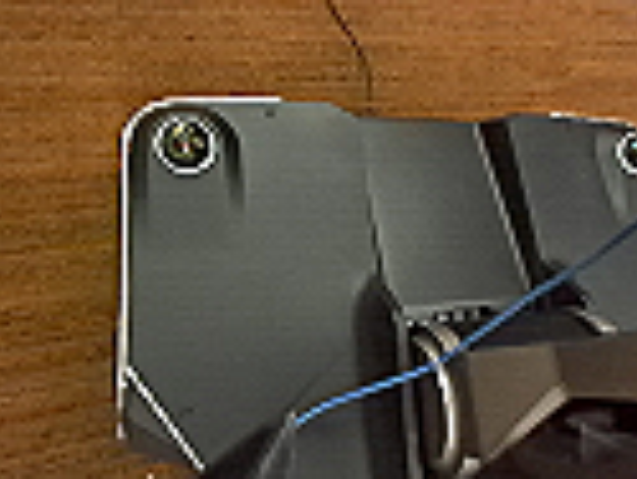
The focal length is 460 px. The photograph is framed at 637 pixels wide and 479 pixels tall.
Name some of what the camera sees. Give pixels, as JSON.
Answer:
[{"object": "blue cable", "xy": [547, 287]}]

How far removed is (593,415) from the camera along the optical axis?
0.813 ft

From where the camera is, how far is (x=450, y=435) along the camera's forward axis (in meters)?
0.328

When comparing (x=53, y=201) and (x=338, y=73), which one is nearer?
(x=53, y=201)

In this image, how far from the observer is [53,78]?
633 millimetres

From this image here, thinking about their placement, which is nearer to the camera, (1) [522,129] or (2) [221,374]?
(2) [221,374]

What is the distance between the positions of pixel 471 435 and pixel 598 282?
299 millimetres

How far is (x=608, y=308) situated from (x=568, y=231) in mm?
99

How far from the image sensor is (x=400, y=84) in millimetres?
738

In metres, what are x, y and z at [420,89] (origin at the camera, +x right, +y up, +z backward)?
(0.169, 0.249, -0.751)

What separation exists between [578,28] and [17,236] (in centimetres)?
99.3

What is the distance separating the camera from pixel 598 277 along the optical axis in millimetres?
509

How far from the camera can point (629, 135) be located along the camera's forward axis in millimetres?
559

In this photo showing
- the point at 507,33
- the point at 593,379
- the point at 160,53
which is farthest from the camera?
the point at 507,33

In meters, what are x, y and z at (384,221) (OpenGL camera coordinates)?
(0.072, 0.019, -0.490)

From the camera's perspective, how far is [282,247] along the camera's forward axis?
0.433m

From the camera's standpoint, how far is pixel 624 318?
0.506 meters

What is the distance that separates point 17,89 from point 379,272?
536 mm
